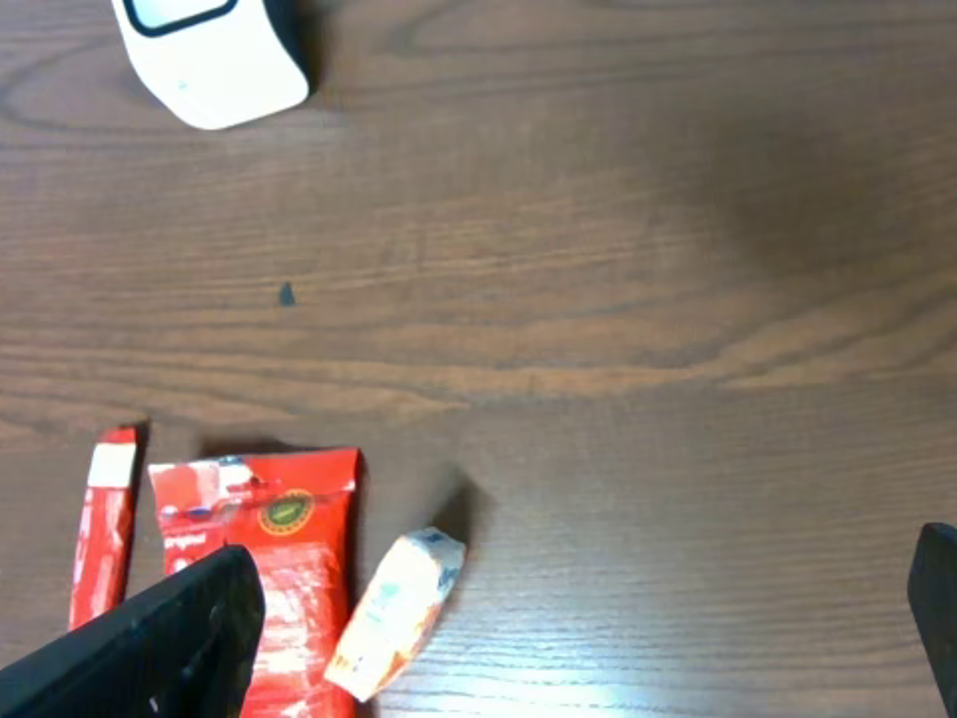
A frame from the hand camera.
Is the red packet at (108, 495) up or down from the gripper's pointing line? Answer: For pointing at the red packet at (108, 495), the required vertical shift in the gripper's frame is down.
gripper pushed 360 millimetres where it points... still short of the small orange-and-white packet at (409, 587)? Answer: nope
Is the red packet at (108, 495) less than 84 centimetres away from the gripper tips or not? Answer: yep
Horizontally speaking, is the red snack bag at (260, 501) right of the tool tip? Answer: nope
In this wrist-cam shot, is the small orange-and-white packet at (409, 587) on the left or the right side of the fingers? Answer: Left, judging by the image.
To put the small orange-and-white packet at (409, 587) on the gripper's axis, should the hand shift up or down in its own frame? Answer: You'd move down.
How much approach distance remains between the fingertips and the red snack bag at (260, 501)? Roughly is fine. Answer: About 21 centimetres.
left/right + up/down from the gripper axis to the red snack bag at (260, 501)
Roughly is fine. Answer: Move 17 centimetres to the left and 15 centimetres down.
